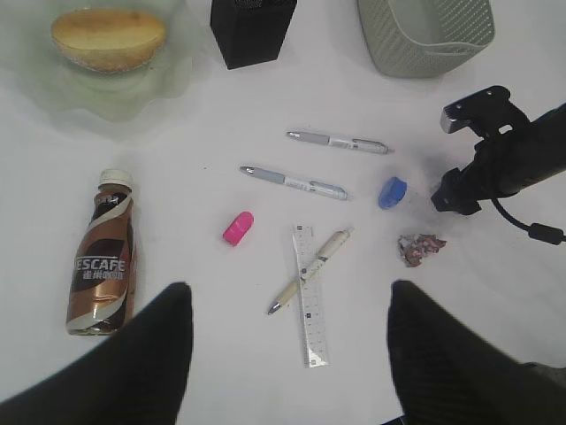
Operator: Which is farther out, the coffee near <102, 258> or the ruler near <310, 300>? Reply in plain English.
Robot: The ruler is further away.
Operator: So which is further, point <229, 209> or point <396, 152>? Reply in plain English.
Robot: That would be point <396, 152>.
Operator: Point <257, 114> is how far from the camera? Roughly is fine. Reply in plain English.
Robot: Around 557mm.
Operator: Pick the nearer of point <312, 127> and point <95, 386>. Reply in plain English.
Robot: Point <95, 386> sits closer.
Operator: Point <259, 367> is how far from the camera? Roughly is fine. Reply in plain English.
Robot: Its depth is about 468mm.
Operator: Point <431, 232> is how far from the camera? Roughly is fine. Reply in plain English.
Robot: 567mm or so.
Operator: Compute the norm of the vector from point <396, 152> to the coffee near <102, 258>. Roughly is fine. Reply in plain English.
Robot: 389mm or so.
